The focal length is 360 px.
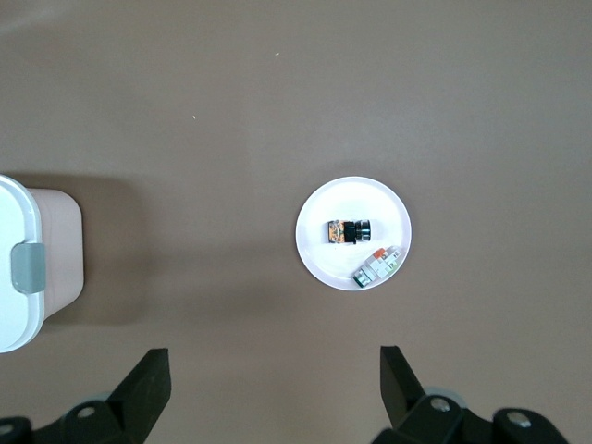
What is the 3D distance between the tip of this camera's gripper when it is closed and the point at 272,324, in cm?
46.2

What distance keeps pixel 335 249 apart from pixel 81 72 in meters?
0.507

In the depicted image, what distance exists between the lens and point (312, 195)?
0.574 metres

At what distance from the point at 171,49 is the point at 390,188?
419 mm

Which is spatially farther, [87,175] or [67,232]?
[87,175]

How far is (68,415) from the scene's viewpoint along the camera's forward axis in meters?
0.103

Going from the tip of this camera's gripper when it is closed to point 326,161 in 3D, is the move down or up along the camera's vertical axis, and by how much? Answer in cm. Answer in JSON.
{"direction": "up", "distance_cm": 16.0}

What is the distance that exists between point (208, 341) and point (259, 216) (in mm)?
235

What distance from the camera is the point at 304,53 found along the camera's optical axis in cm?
56.5

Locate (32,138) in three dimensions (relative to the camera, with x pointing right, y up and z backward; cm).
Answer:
(-44.4, 14.3, -59.3)

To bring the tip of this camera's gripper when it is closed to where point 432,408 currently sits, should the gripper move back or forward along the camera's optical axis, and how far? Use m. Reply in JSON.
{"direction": "back", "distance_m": 0.061}

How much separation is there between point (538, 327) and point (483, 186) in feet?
0.850

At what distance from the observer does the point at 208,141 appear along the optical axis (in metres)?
0.585

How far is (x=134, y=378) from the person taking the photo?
12.3 centimetres

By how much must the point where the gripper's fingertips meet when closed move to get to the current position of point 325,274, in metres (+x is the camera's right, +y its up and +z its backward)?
(0.056, -0.024, -0.429)

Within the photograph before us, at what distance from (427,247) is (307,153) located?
252 millimetres

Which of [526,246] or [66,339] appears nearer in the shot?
[526,246]

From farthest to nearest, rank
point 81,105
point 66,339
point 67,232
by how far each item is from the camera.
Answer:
1. point 66,339
2. point 81,105
3. point 67,232

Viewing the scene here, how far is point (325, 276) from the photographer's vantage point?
592 millimetres

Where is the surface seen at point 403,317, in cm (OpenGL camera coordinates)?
(17.8, -15.9, -60.3)

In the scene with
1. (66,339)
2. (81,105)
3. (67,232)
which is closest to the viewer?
(67,232)

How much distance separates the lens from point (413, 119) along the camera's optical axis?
570mm

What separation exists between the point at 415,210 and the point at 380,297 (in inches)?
6.14

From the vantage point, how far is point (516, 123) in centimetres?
56.5

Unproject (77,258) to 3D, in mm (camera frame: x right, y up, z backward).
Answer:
(-359, -57, -578)

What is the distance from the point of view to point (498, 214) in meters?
0.581

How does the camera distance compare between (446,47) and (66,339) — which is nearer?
(446,47)
